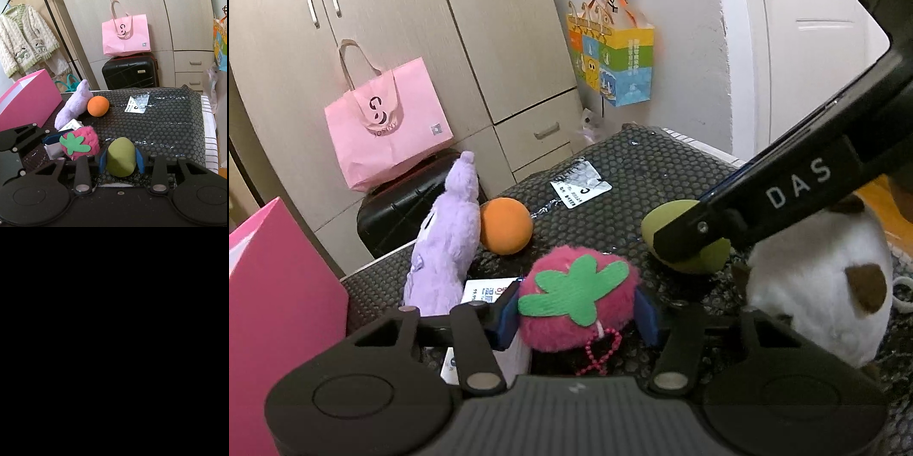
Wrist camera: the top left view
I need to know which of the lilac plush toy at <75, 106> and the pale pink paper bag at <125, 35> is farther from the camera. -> The pale pink paper bag sits farther back.
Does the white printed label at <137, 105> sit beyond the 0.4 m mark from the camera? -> nope
